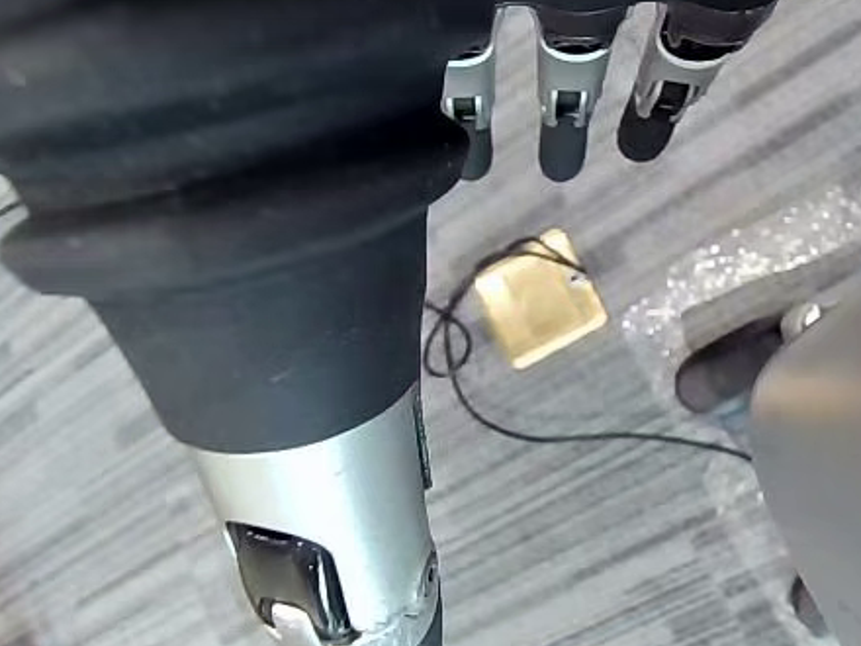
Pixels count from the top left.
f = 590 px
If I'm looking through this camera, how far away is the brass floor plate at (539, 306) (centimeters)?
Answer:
Close to 62.6 cm.
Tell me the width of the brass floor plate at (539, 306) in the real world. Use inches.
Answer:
It's about 4.6 in across.
